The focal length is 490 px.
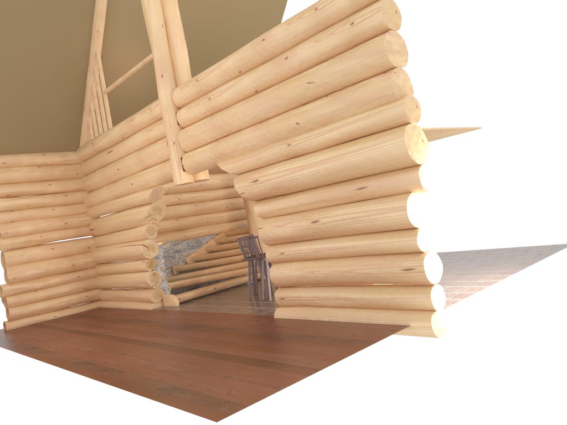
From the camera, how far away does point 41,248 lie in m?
12.9

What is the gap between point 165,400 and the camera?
489 cm

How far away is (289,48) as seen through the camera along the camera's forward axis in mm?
7441

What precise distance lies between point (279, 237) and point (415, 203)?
2.44 metres

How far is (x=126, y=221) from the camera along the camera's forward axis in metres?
12.0

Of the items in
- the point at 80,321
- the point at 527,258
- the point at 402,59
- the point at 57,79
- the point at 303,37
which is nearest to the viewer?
the point at 402,59

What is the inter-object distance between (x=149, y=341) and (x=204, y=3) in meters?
9.84

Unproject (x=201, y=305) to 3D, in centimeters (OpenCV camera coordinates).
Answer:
(-180, 203, 1076)

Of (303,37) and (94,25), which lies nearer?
(303,37)

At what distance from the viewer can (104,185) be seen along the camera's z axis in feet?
42.3

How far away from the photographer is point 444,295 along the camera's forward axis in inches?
242

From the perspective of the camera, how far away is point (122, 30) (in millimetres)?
12678

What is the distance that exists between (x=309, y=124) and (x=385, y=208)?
175 cm

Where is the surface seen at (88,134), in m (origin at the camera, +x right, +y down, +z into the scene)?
(-5.36, -2.14, 13.52)

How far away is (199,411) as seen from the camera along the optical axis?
175 inches

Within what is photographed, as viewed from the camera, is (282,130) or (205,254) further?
(205,254)

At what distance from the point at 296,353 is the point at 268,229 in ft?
8.62

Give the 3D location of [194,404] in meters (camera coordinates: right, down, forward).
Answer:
(-0.84, 1.82, 4.66)

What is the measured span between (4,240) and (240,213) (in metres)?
6.26

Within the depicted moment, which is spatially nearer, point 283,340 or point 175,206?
point 283,340

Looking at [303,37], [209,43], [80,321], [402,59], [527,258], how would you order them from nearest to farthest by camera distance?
[402,59]
[303,37]
[527,258]
[80,321]
[209,43]

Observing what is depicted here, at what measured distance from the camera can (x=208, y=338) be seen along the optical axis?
288 inches

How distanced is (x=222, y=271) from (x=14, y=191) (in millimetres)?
5667
